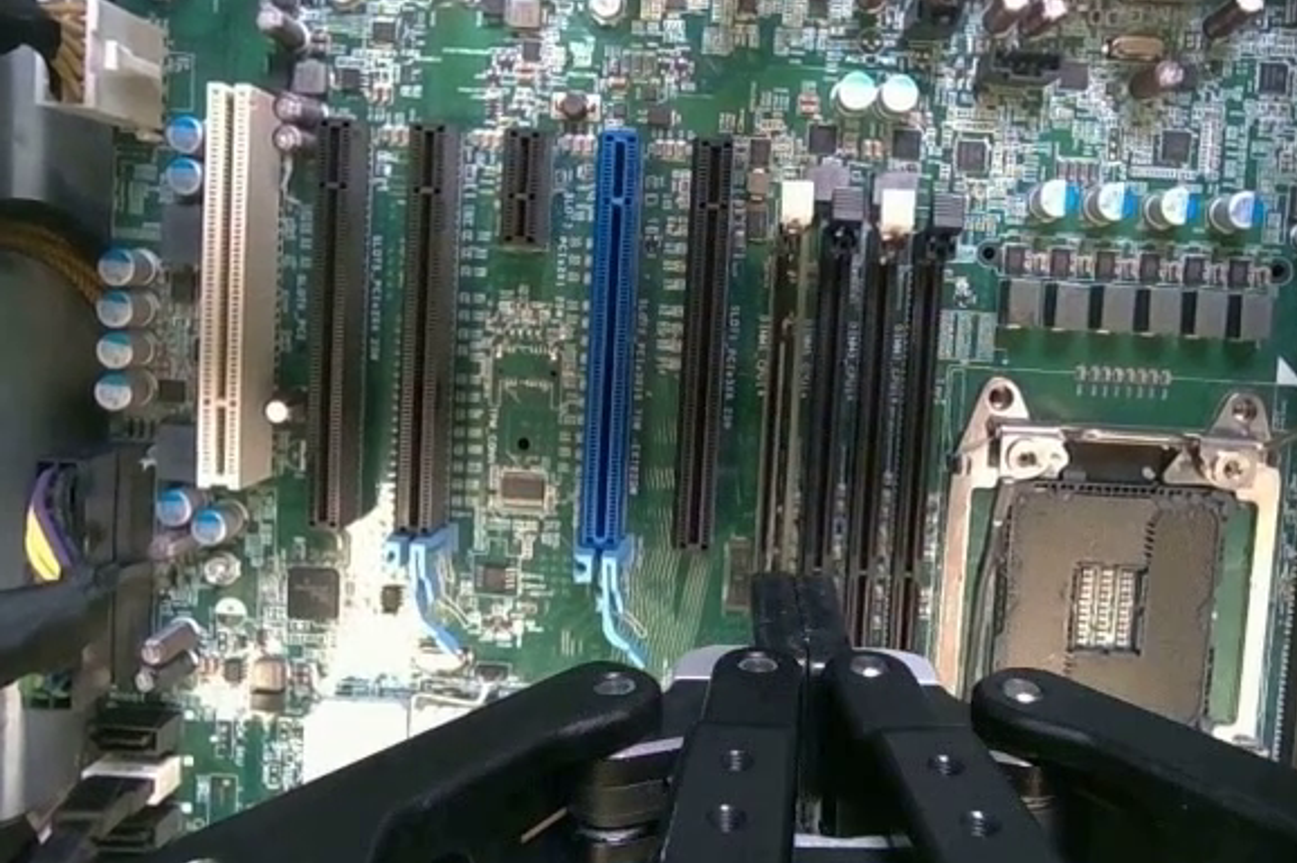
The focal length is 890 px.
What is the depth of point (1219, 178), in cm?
19.7
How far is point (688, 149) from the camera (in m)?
0.197
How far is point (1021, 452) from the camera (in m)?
0.195
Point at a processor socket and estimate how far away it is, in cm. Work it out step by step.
Location: (1113, 592)
Endpoints: (945, 541), (1274, 570)
Span in pixels = √((1274 - 945)² + (570 - 541)²) = 330 px
Physical span ≈ 7.7 cm
Distance = focal length · physical span / span in pixels = 890 · 7.7 / 330 = 20.8 cm
